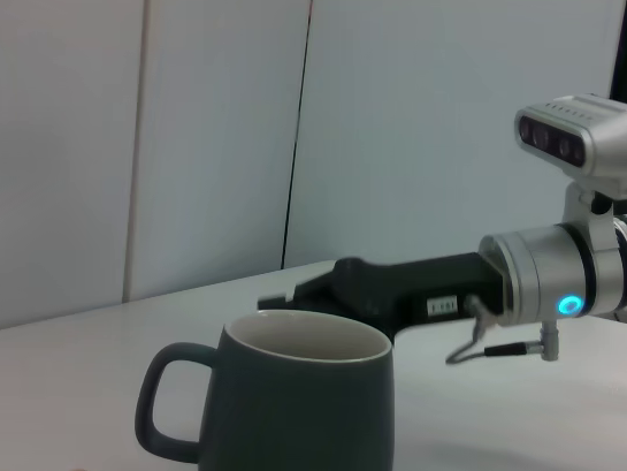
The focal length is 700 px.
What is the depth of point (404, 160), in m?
0.897
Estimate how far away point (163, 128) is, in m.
0.676
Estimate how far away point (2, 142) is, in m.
0.530
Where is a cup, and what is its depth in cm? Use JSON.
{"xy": [298, 430], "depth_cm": 29.1}
